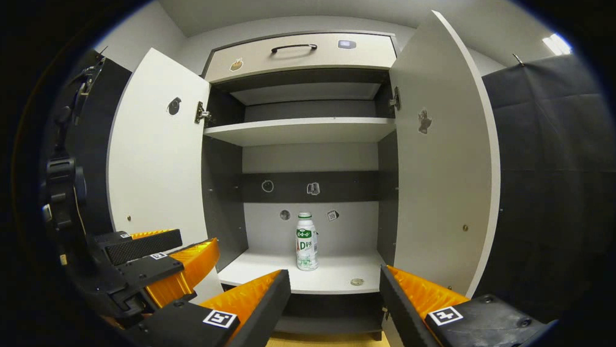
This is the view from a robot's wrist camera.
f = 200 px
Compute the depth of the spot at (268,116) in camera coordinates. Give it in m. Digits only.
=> 0.707
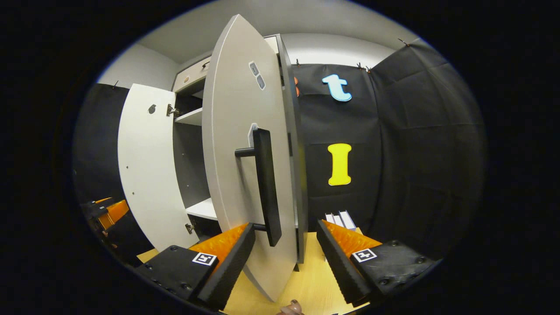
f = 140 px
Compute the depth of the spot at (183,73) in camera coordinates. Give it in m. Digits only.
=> 0.406
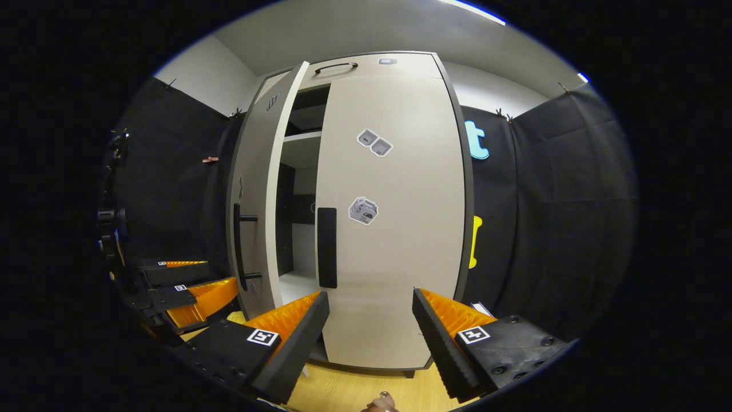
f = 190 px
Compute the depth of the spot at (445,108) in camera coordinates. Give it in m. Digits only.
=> 0.268
